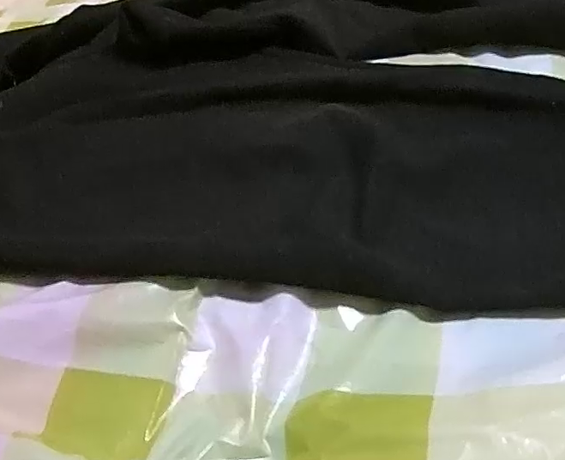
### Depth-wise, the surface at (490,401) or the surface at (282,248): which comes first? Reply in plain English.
Of the surface at (490,401) and the surface at (282,248), the one in front from the camera's view is the surface at (490,401).

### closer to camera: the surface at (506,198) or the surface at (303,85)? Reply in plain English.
The nearer to the camera, of the surface at (506,198) and the surface at (303,85), is the surface at (506,198).

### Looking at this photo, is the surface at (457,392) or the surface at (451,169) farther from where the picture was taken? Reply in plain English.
Checking the surface at (457,392) against the surface at (451,169), the farther from the camera turns out to be the surface at (451,169).

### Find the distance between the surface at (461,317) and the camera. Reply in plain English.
From the viewpoint of this photo, the surface at (461,317) is 260 mm away.

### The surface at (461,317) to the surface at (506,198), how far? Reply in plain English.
The estimated distance from the surface at (506,198) to the surface at (461,317) is 74 mm.

